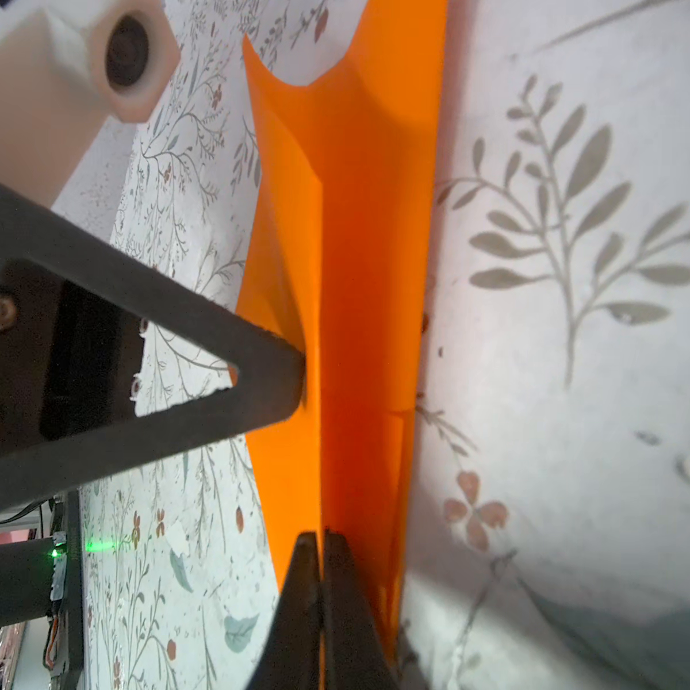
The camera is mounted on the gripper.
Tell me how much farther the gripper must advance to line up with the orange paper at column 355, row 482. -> Roughly 1.0 centimeters ahead of the tips.
